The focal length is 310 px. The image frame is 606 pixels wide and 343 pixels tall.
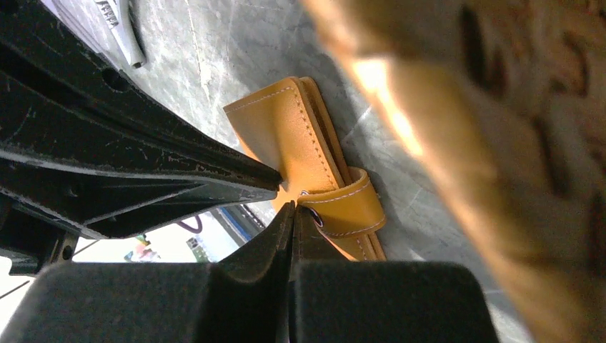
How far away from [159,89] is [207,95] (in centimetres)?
12.9

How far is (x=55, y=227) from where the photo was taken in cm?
12.8

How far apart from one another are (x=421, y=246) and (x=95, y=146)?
0.121m

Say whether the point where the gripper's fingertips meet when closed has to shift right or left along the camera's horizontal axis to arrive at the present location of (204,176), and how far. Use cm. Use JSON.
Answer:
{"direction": "left", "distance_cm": 3.5}

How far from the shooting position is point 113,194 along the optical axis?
0.126 metres

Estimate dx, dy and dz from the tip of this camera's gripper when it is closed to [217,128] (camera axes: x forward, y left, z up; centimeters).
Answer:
(8.8, 6.4, 5.0)

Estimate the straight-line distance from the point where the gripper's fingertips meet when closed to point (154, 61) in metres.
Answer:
0.216

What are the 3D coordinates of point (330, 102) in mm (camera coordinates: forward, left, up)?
(121, -9, 26)

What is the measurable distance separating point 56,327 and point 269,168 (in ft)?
0.387

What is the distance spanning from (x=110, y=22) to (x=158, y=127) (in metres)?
0.215

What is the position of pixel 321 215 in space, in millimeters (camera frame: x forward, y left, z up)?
(129, -5, -19)

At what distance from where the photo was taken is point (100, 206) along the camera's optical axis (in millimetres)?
124

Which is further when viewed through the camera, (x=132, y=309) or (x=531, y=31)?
(x=531, y=31)

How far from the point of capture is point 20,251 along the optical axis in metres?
0.116

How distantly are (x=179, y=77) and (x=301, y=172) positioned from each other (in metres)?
0.162

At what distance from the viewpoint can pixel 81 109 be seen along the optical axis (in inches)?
3.81

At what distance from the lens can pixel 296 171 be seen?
139 millimetres

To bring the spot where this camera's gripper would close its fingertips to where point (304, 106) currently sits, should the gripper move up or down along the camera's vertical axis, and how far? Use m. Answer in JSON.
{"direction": "up", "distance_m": 0.042}

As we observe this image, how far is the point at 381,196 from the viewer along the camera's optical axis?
0.127 m

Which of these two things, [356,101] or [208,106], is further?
[208,106]

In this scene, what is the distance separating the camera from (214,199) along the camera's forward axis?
14.7cm

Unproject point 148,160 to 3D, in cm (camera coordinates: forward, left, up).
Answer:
(10.7, 5.6, 0.3)

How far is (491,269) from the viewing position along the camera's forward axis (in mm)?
100

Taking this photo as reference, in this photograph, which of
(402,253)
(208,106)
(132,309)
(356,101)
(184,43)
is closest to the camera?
(132,309)

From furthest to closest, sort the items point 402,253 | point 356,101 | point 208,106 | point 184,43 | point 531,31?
point 208,106
point 184,43
point 402,253
point 356,101
point 531,31

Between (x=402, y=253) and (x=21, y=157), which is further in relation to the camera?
(x=402, y=253)

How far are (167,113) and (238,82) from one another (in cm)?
6.1
